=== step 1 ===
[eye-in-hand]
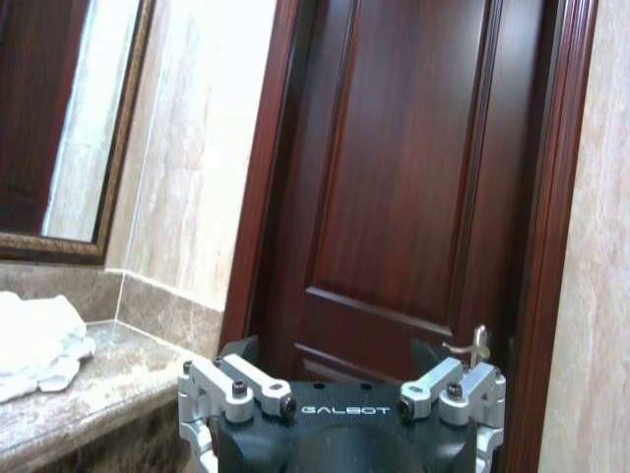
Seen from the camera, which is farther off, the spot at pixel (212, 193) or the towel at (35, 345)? the spot at pixel (212, 193)
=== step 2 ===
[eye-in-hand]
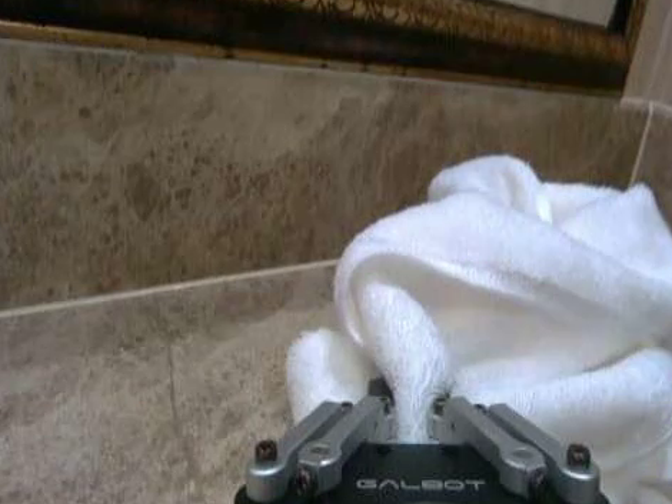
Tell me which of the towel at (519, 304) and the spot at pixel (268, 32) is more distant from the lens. the spot at pixel (268, 32)
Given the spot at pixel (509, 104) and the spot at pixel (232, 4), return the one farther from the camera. the spot at pixel (509, 104)
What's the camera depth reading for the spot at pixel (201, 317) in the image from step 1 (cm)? 91.2 cm
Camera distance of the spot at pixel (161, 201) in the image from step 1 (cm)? 100.3 cm
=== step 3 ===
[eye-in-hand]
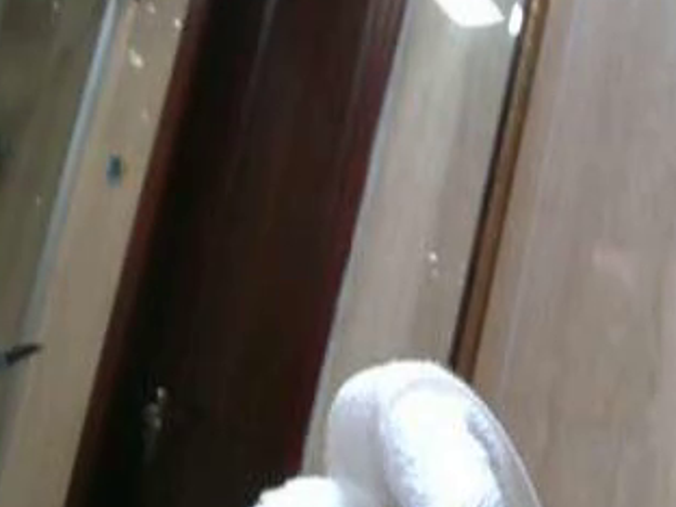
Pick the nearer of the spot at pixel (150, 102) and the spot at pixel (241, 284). the spot at pixel (241, 284)
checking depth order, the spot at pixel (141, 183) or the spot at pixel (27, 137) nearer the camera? the spot at pixel (141, 183)
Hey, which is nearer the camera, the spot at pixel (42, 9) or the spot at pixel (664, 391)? the spot at pixel (664, 391)
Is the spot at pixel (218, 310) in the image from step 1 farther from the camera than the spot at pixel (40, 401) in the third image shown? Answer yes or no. no
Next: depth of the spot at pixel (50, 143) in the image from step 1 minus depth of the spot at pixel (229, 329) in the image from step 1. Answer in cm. 18.8 cm
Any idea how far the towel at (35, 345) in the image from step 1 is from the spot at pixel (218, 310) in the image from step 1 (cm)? 40.3 cm
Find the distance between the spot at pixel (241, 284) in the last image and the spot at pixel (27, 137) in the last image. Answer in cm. 92.1 cm
